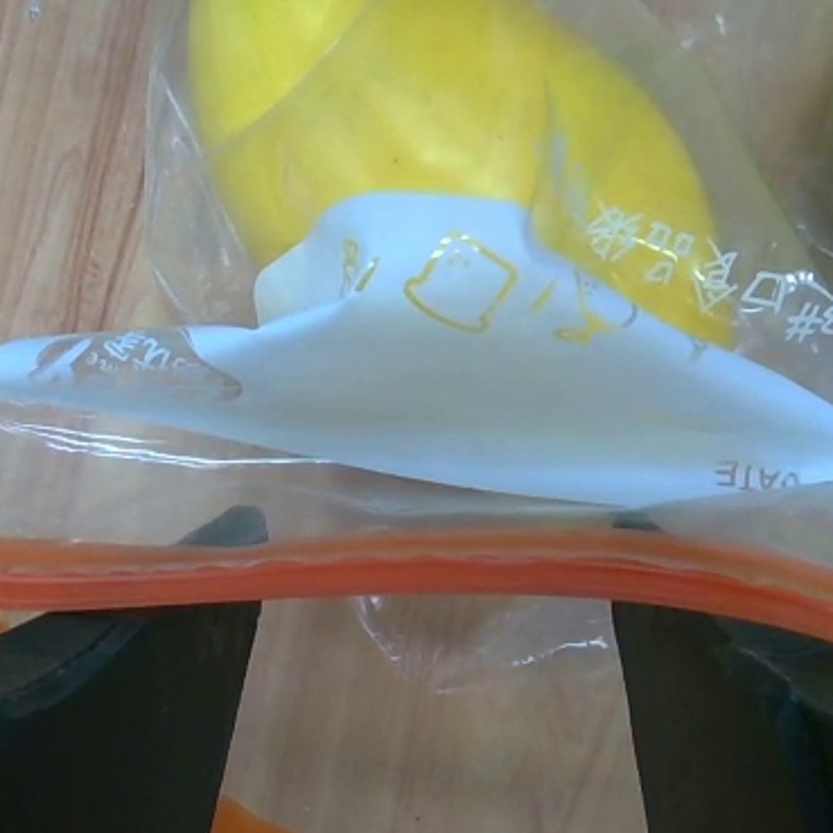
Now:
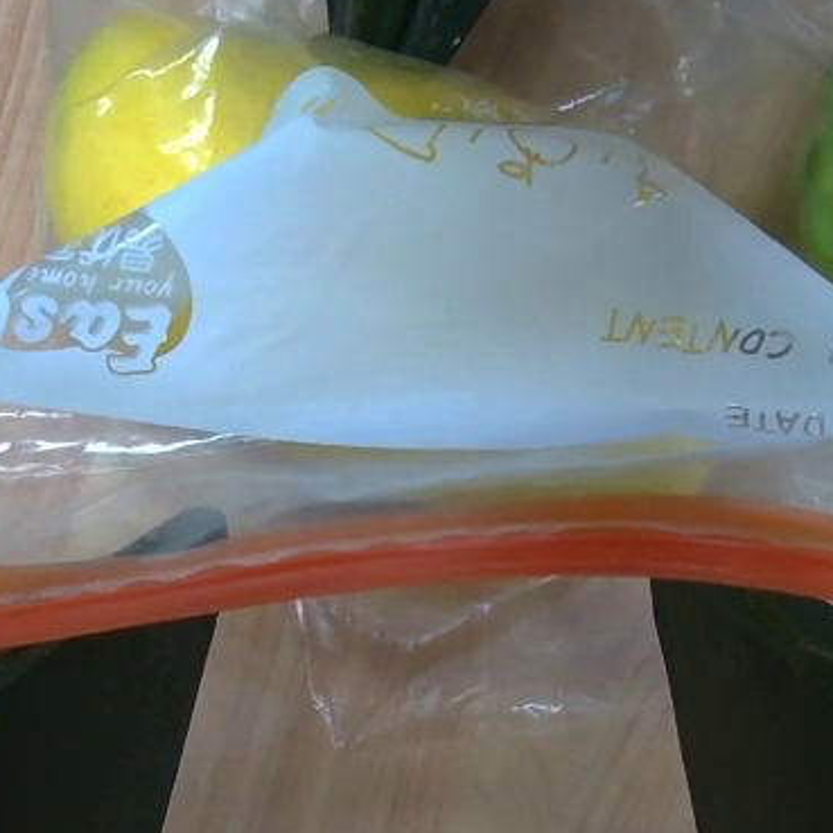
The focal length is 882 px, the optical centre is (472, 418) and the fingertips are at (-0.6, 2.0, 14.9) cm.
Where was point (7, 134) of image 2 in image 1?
[0, 88]
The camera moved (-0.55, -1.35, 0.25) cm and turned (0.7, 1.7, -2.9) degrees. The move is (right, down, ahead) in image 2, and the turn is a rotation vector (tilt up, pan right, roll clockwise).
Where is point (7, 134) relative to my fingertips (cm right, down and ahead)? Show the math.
Match in image 1: (0, 88)
Lens distortion: small
With the camera's turn undone = (0, 88) rotated by (-0.7, -1.7, 2.9) degrees = (-15, 71)
Disparity in y = 71 - 134 = -63 px
Pixels from centre = 71 - 418 = -347 px
Depth = (focal length * move down - pixels from centre * move ahead) / disparity = (882 * (-1.35) - (-347) * 0.25) / (-63) = (-1190.7 - (-86.75)) / (-63) = -1103.95 / (-63) = 17.5 cm
Right of the camera = (x - centre x) * depth / focal length = (7 - 472) * 17.5 / 882 = -9.2 cm
Down from the camera = (y - centre y) * depth / focal length = (134 - 418) * 17.5 / 882 = -5.6 cm
Offset = (right, down, depth) - fingertips = (-9.2, -5.6, 17.5) - (-0.6, 2.0, 14.9) = (-8.6, -7.6, 2.6) cm
Would closing now pinch that exact spot? no
